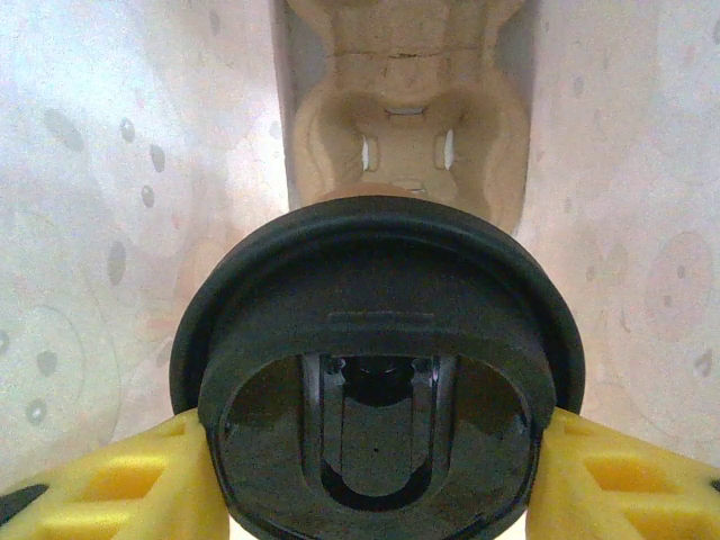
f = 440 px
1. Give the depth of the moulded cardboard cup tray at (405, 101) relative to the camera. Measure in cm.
19 cm
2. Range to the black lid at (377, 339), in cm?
6 cm
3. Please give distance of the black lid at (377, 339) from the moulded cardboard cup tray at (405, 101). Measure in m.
0.15 m
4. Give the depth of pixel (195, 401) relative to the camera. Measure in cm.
9 cm
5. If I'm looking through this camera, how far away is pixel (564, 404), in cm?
9 cm
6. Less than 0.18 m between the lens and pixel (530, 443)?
yep
